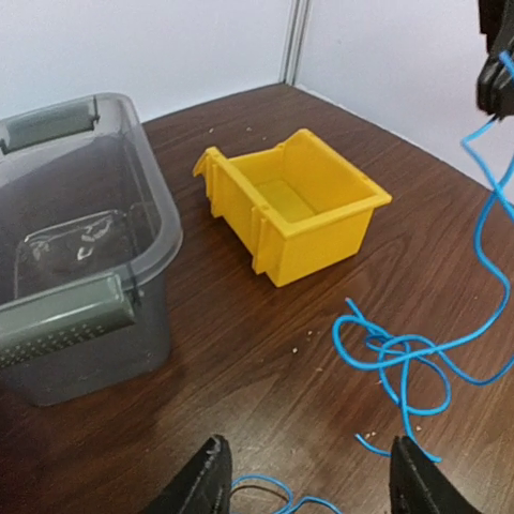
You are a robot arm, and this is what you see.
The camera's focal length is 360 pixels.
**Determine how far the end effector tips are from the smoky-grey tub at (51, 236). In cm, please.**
I'd put it at 36.5 centimetres.

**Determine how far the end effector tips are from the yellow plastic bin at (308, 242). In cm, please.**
I'd put it at 22.2 centimetres.

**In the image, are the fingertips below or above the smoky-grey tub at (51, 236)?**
The fingertips appear below the smoky-grey tub at (51, 236) in the image.

